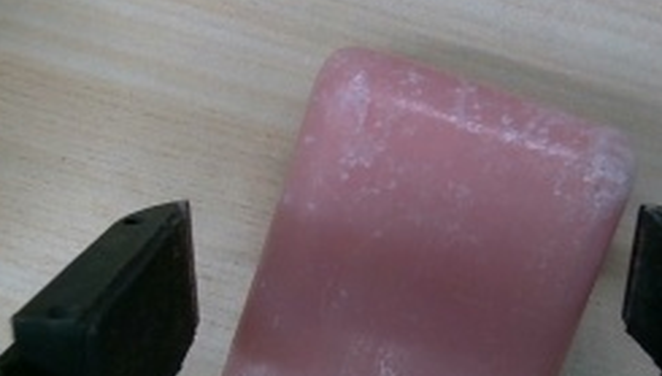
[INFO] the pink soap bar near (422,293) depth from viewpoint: 3.5 in
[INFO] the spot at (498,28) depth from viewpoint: 4.5 in
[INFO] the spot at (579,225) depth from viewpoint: 3.4 in
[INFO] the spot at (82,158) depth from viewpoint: 5.1 in
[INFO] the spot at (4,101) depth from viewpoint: 5.2 in
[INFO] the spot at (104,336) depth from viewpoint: 2.5 in
